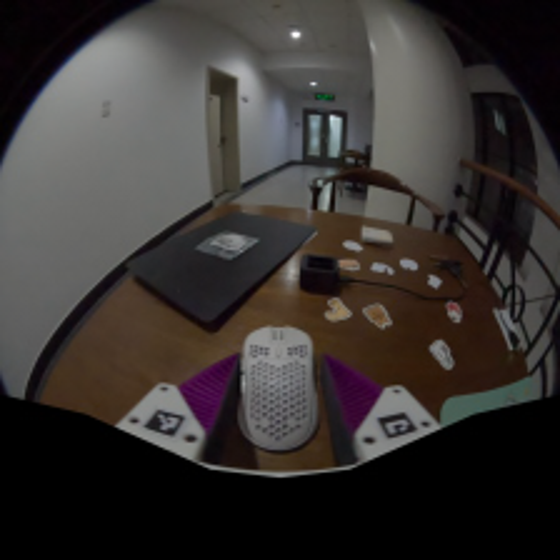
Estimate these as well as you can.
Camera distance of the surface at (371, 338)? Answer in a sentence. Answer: The distance from the camera to the surface at (371, 338) is 229 mm.
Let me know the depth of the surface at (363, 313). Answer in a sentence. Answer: The range from the camera to the surface at (363, 313) is 261 mm.
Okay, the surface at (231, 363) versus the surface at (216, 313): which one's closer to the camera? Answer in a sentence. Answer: For the surface at (231, 363) versus the surface at (216, 313), closer to the camera is the surface at (231, 363).
